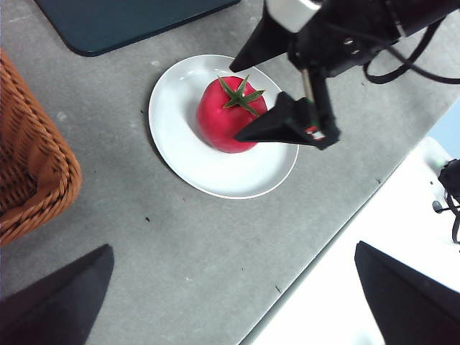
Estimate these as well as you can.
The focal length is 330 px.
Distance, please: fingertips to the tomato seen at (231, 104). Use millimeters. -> 234
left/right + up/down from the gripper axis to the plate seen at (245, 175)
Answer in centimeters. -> right by 1.1, down by 6.8
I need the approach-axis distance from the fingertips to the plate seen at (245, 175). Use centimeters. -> 25.8
